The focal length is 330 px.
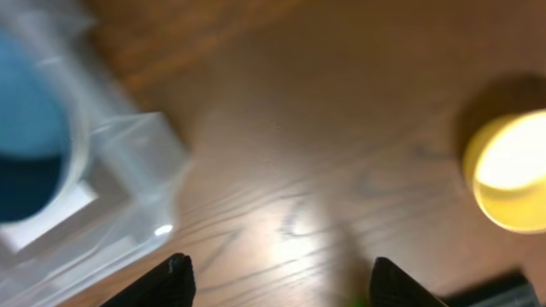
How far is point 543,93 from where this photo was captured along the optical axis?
0.332 meters

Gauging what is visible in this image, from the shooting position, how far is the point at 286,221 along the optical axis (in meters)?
0.376

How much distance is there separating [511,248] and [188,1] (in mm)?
444

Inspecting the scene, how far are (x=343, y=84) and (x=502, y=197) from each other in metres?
0.210

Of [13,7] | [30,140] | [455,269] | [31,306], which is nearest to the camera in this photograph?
[13,7]

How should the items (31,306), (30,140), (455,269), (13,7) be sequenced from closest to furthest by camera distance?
(13,7)
(30,140)
(455,269)
(31,306)

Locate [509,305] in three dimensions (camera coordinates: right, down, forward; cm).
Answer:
(27.9, 17.9, 38.1)

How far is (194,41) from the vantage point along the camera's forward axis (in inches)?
12.86

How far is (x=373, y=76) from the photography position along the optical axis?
33.2 centimetres

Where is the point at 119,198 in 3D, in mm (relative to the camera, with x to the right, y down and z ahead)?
(-170, 50, 371)

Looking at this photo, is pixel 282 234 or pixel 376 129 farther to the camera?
pixel 282 234

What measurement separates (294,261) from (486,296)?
0.233 metres

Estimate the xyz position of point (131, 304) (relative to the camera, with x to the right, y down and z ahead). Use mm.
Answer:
(-27, 29, 63)

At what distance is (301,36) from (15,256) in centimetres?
41.3

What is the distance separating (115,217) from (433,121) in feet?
1.185

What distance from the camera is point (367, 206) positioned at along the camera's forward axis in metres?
0.369

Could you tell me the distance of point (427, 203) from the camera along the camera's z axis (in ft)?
1.204

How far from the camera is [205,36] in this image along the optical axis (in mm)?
325

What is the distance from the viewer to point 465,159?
0.345 meters

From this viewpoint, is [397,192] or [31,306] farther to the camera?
[31,306]

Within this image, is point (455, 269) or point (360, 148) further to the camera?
point (455, 269)

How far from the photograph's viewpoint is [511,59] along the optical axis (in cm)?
32.4

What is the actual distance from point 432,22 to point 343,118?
0.402 ft
